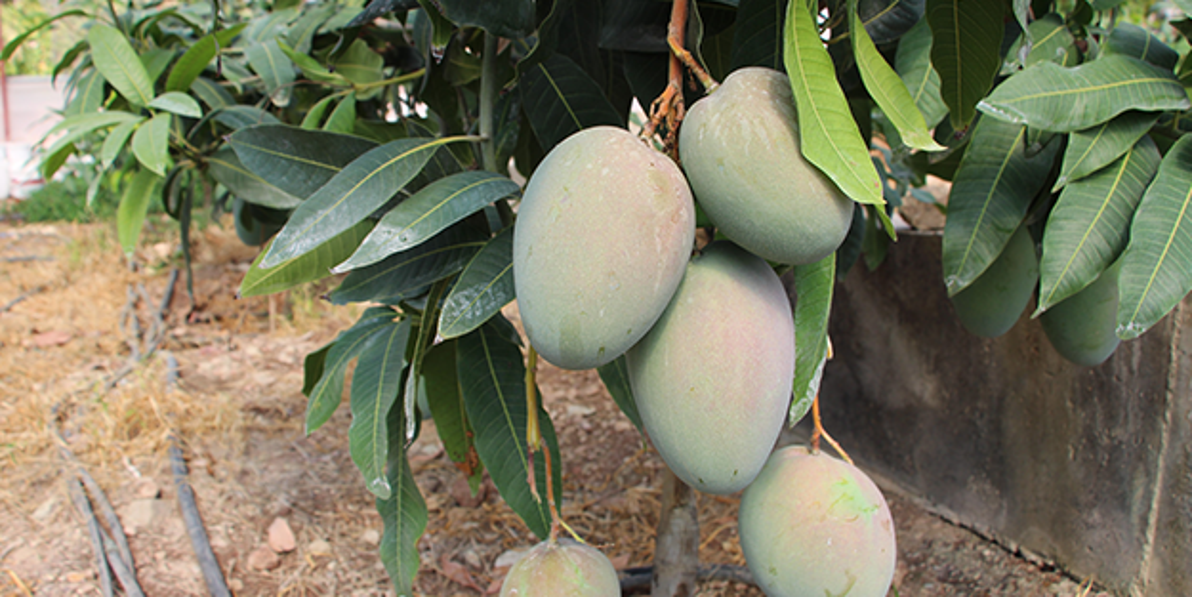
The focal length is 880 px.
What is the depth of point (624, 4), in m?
0.486
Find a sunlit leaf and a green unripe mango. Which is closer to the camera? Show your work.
Sunlit leaf: pixel (1093, 224), depth ~ 51.2 cm
Green unripe mango: pixel (718, 370), depth ~ 39.3 cm
Comparison: 39.3 < 51.2
Answer: green unripe mango
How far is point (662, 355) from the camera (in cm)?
39.8
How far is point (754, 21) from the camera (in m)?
0.460
